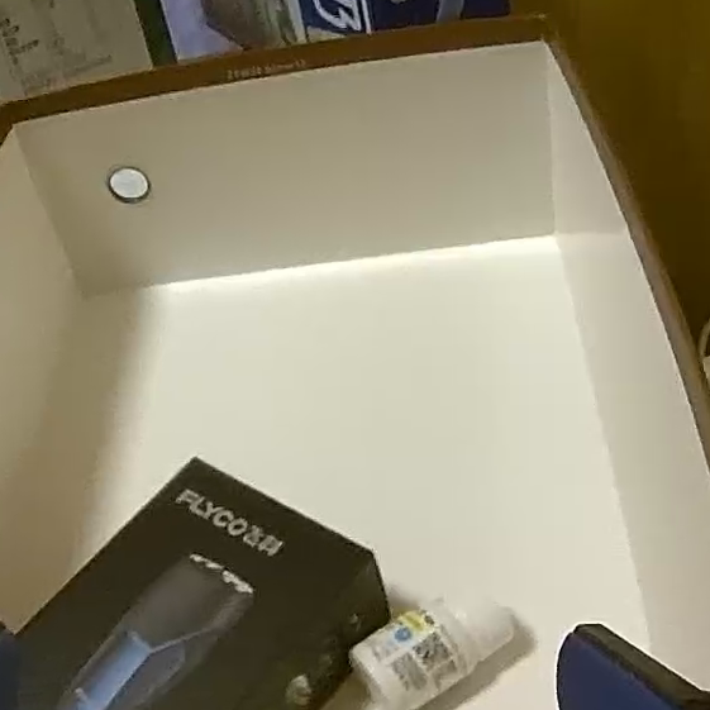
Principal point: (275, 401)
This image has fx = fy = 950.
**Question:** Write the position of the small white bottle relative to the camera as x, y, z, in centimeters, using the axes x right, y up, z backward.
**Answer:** (4.2, -7.2, -27.6)

